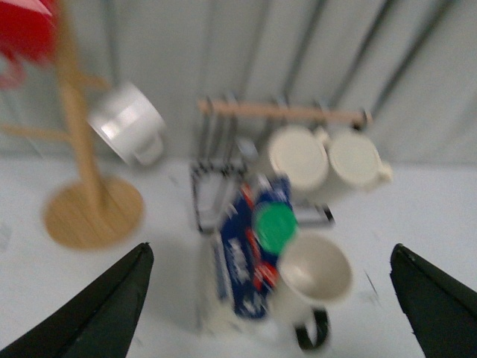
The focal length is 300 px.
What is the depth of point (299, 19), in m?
0.352
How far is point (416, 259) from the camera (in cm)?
8.9
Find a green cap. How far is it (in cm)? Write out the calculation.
Position in the image: (276, 221)
Edges: (260, 243), (288, 206)
Span in the image = sqrt((288 - 260)^2 + (243 - 206)^2) = 46 px
True span ≈ 3.5 cm
Distance = focal length * true span / span in the image = 300 * 3.5 / 46 = 22.8 cm
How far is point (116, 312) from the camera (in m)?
0.077
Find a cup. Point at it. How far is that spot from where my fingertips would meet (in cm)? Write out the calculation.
Where the fingertips would meet: pixel (264, 246), depth ≈ 10.2 cm
Cup: pixel (124, 118), depth ≈ 32.5 cm
Forward = object depth - fingertip depth = 32.5 - 10.2 = 22.3 cm
Right of the fingertips ≈ -13.3 cm
Down from the fingertips ≈ -9.2 cm
Straight-line distance = sqrt(forward^2 + right^2 + down^2) = sqrt(22.3^2 + (-13.3)^2 + (-9.2)^2) = 27.5 cm
